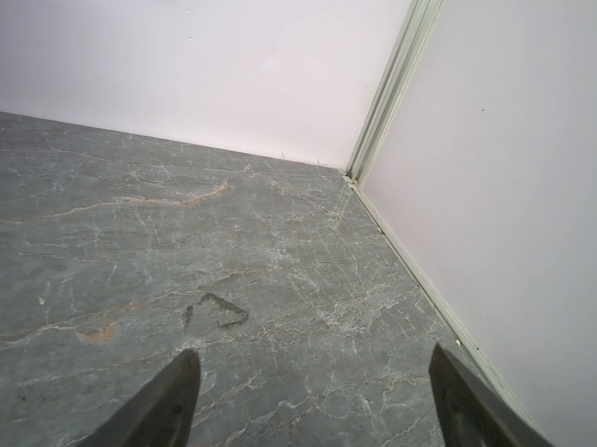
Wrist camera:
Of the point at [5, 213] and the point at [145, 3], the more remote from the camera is the point at [145, 3].
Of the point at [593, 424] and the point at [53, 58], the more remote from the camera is the point at [53, 58].
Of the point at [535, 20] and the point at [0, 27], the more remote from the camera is the point at [0, 27].
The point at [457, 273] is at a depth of three hundred sixty-seven millimetres.
